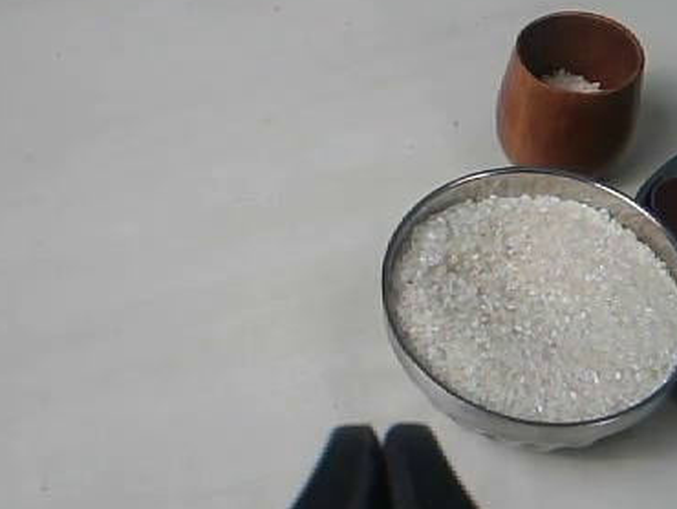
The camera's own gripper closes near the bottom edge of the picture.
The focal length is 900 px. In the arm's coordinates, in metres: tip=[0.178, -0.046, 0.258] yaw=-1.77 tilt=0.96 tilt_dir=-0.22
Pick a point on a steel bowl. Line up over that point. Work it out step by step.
Steel bowl: at (538, 312)
Spot straight below the gripper: below the image
Gap right in the image ≈ 0.084 m
Gap up in the image ≈ 0.171 m
Image right, in the arm's axes = (cos(yaw), sin(yaw)) = (cos(-1.77), sin(-1.77)) = (-0.198, -0.980)
Image up, in the arm's axes = (-sin(yaw), cos(yaw)) = (0.980, -0.198)
Move = gap right × image right + gap up × image up = 0.084 × (-0.198, -0.980) + 0.171 × (0.980, -0.198) = (0.151, -0.116) m
New position = tip + move = (0.178, -0.046) + (0.151, -0.116) = (0.329, -0.162) m
Length of the move = √(0.151² + (-0.116)²) = 0.190 m
Lined up already (within 0.02 m)? 0.190 ≥ 0.02, so no
